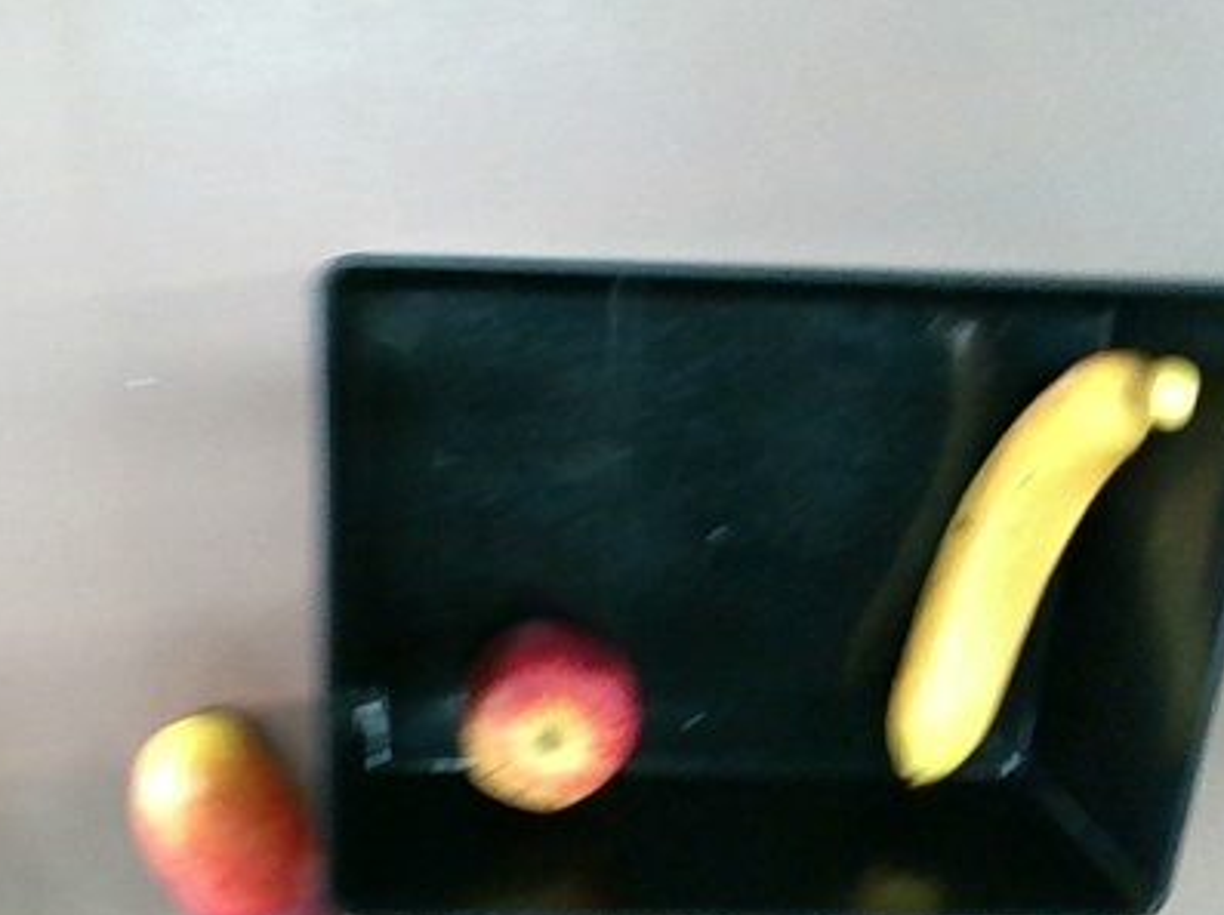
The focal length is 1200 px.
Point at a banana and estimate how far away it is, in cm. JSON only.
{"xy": [1018, 565], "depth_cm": 47.5}
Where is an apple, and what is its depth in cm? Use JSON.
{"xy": [553, 710], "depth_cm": 45.7}
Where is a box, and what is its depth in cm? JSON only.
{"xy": [781, 321], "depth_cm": 47.3}
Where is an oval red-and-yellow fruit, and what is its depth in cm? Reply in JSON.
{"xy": [229, 833], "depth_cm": 48.7}
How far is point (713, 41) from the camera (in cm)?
44.1
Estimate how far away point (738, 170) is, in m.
0.46
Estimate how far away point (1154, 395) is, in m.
0.43
